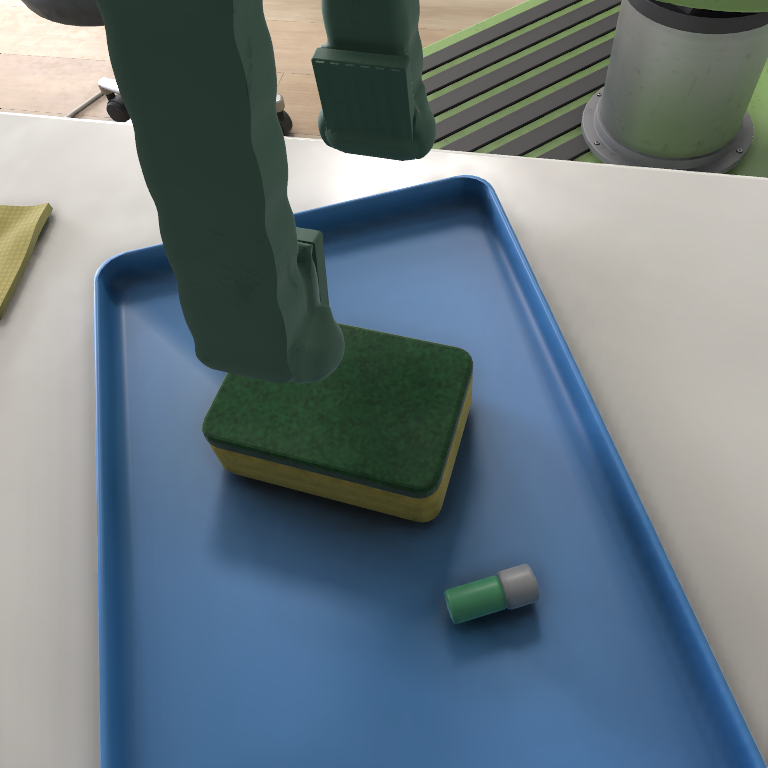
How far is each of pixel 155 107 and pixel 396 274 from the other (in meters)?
0.214

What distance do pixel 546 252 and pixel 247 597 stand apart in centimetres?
21.4

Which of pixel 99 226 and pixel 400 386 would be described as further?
pixel 99 226

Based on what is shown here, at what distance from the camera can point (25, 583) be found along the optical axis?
0.282 meters

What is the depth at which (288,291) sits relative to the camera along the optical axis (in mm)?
175

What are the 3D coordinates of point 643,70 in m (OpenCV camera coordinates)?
(0.271, -0.327, 0.740)

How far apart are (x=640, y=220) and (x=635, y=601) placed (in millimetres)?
194

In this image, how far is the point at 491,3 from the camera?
1.945 m

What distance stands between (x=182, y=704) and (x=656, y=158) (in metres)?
0.767

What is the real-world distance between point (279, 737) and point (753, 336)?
0.840 feet

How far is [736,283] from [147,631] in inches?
11.68

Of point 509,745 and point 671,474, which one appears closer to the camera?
point 509,745

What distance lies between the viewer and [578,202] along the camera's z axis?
14.49 inches

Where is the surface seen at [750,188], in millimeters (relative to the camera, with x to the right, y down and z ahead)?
(188, -100, 363)

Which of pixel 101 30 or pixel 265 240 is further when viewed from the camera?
pixel 101 30

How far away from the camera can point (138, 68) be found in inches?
5.34

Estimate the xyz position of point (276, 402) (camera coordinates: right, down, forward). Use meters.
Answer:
(-0.042, 0.007, 0.275)

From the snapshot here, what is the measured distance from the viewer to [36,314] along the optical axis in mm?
357

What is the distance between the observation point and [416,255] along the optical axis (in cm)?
35.4

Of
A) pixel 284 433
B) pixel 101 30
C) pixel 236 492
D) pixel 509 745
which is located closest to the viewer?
pixel 509 745

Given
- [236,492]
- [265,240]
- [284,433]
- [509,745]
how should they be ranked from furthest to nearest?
[236,492], [284,433], [509,745], [265,240]

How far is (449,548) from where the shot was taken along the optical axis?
27.2 cm

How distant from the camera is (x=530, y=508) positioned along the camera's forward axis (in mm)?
278
